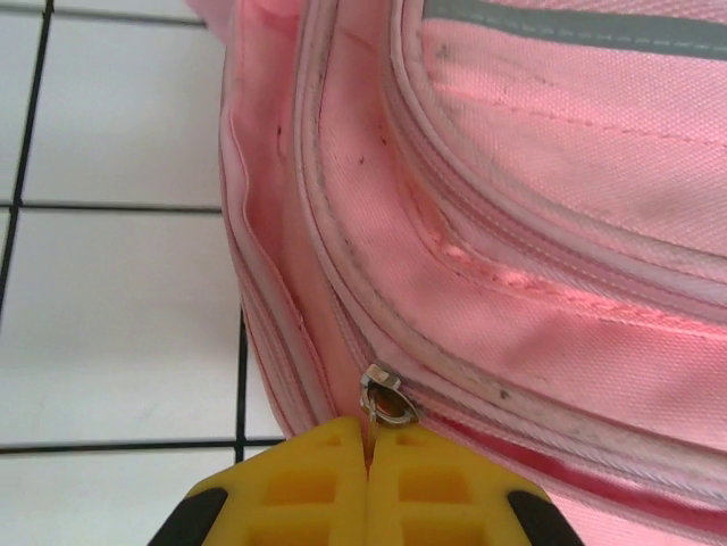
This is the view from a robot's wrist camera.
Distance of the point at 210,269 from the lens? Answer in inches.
It's roughly 7.8 inches from the lens.
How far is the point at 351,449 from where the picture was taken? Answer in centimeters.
That's 7.6 centimeters.
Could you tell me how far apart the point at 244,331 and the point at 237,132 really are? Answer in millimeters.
Best guess: 85 millimeters.
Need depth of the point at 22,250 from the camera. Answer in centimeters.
Looks like 18.9 centimeters.
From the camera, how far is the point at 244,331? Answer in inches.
Somewhere near 7.6 inches.
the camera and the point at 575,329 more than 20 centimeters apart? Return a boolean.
false
